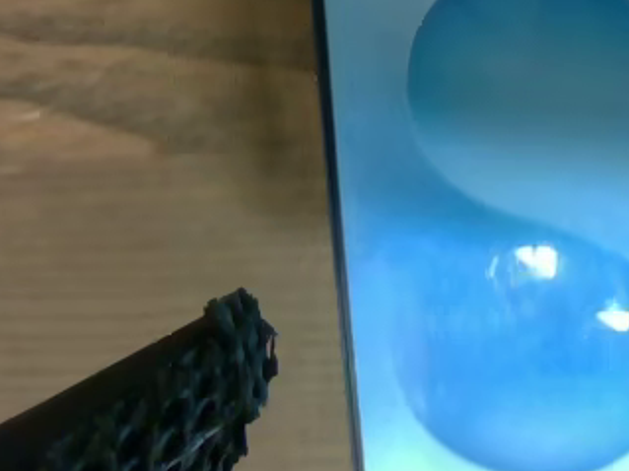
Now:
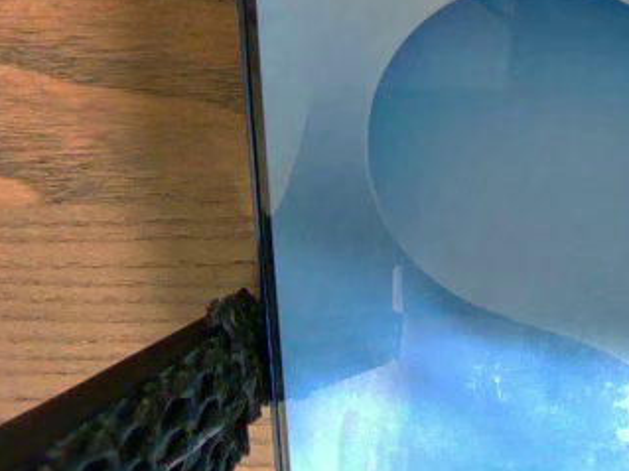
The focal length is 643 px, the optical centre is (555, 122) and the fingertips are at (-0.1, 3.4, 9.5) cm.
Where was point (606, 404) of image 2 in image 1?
[598, 277]
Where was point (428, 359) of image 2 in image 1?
[458, 254]
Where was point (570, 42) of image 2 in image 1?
[552, 3]
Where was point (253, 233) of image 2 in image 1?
[322, 167]
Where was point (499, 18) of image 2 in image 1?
out of view
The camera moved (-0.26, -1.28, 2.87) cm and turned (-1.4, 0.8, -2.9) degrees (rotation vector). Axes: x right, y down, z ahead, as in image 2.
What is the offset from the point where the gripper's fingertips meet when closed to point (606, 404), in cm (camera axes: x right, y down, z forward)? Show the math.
Same point in image 1: (598, 277)
Lens distortion: small
Without the rotation = (598, 277) rotated by (1.4, -0.8, 2.9) degrees = (581, 262)
Shift in y = 262 - 404 = -142 px
Pixels from centre = 262 - 122 = 140 px
Depth = (focal length × move down - pixels from centre × move ahead) / shift = (643 × (-1.28) - 140 × 2.87) / (-142) = (-823.04 - 401.8) / (-142) = -1224.84 / (-142) = 8.6 cm
Right of the camera = (x - centre x) × depth / focal length = (606 - 555) × 8.6 / 643 = 0.7 cm
Down from the camera = (y - centre y) × depth / focal length = (404 - 122) × 8.6 / 643 = 3.8 cm
From the fingertips = (right, down, depth) - fingertips = (0.7, 3.8, 8.6) - (-0.1, 3.4, 9.5) = (0.8, 0.4, -0.9) cm
Would the fingertips close on that exact spot? yes
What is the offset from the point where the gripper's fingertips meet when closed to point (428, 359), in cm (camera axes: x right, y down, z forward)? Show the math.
Same point in image 1: (458, 254)
Lens distortion: small
Without the rotation = (458, 254) rotated by (1.4, -0.8, 2.9) degrees = (443, 233)
Shift in y = 233 - 359 = -126 px
Pixels from centre = 233 - 122 = 111 px
Depth = (focal length × move down - pixels from centre × move ahead) / shift = (643 × (-1.28) - 111 × 2.87) / (-126) = (-823.04 - 318.57) / (-126) = -1141.61 / (-126) = 9.1 cm
Right of the camera = (x - centre x) × depth / focal length = (428 - 555) × 9.1 / 643 = -1.8 cm
Down from the camera = (y - centre y) × depth / focal length = (359 - 122) × 9.1 / 643 = 3.4 cm
From the fingertips = (right, down, depth) - fingertips = (-1.8, 3.4, 9.1) - (-0.1, 3.4, 9.5) = (-1.7, 0.0, -0.4) cm
Would the fingertips close on that exact spot? yes
